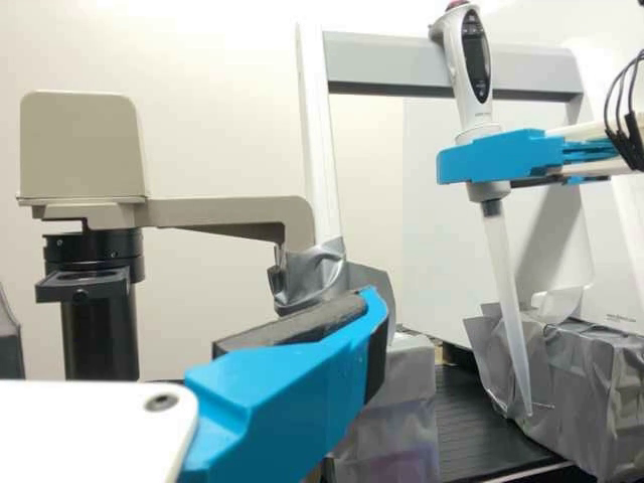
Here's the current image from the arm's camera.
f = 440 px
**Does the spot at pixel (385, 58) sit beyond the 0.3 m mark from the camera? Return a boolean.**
True

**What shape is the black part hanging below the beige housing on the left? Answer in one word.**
Cylindrical

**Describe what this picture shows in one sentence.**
A lab setup with a beige and black instrument on the left, a pipette held by a blue gripper on the right, and another blue gripper part in the foreground.

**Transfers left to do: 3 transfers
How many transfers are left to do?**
There are 3 transfers left to do.

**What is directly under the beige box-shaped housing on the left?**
A black cylindrical part is under the beige housing.

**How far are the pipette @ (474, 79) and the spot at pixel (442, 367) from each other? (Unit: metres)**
~0.441 m.

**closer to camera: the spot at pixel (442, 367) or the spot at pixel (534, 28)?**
The spot at pixel (534, 28).

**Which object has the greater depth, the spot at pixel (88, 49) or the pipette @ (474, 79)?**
The spot at pixel (88, 49).

